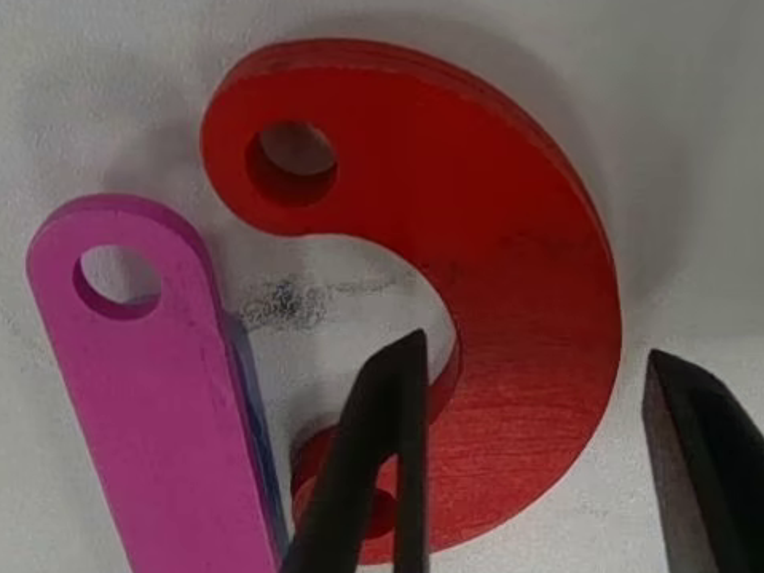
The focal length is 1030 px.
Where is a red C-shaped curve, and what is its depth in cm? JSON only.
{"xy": [448, 182], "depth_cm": 11.2}
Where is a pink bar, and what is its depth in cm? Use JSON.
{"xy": [144, 358], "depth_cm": 12.0}
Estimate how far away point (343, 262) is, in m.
0.126
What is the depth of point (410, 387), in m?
0.119
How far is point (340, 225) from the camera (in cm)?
11.5
